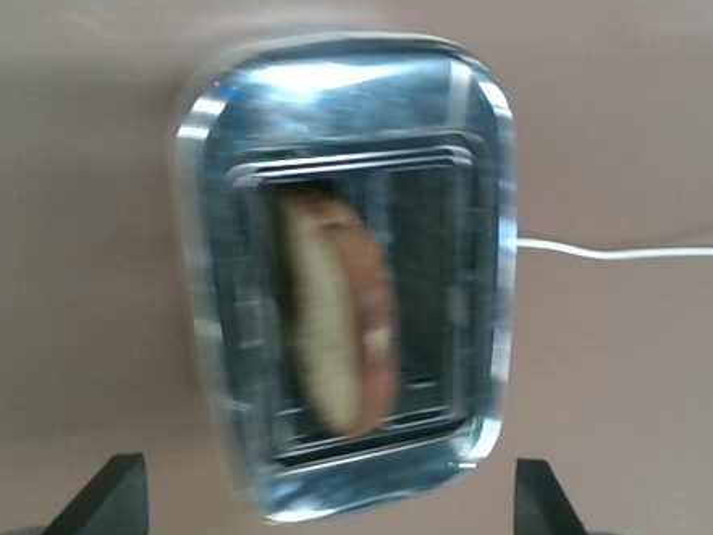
- Which half of the picture (left or right) would you mask so that the toaster disappears? Answer in JSON.
- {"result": "right"}
- Suppose the image is cut in two down the middle and only the left piece is saved. Is the toaster in the saved piece? Answer in JSON.
- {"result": "no"}
